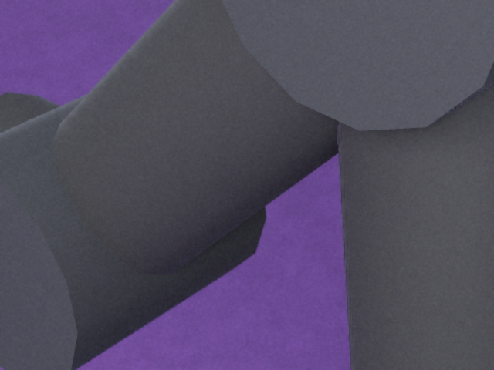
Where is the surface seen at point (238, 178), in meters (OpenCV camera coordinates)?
(-0.003, -0.002, 0.427)

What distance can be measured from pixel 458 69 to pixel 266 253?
1.50 meters

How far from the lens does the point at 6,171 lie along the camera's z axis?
47.9 cm

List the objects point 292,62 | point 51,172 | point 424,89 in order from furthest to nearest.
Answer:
1. point 51,172
2. point 292,62
3. point 424,89

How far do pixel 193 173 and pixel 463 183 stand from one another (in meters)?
0.11

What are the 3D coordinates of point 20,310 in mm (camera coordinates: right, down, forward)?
(-96, 53, 503)

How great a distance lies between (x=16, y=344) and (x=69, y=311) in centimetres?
5.4

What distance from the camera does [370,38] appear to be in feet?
1.07

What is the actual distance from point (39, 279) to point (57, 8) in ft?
6.89

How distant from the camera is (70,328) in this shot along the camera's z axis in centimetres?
48.0

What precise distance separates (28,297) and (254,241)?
11.6cm

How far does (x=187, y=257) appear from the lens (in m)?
0.49

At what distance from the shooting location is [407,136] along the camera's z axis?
1.168 feet

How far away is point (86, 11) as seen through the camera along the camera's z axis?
2510mm

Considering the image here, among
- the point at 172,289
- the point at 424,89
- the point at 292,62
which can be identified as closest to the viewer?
the point at 424,89

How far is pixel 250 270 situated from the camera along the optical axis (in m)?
1.77

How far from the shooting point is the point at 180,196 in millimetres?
442

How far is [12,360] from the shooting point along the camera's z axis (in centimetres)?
52.6

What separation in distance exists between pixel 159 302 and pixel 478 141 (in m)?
0.21

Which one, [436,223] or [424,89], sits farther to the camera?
[436,223]

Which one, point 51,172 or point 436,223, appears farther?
point 51,172

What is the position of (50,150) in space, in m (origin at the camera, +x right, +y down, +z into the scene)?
(-0.082, -0.014, 0.494)

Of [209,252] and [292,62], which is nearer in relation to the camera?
[292,62]
